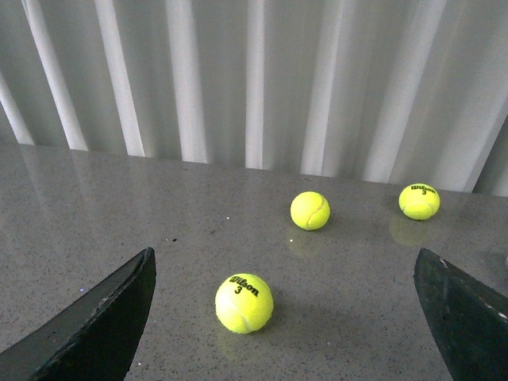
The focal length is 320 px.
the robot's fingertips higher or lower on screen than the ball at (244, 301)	higher
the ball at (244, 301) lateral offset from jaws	left by 1.9 cm
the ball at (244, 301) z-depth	34.7 cm
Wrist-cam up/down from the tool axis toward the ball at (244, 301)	down
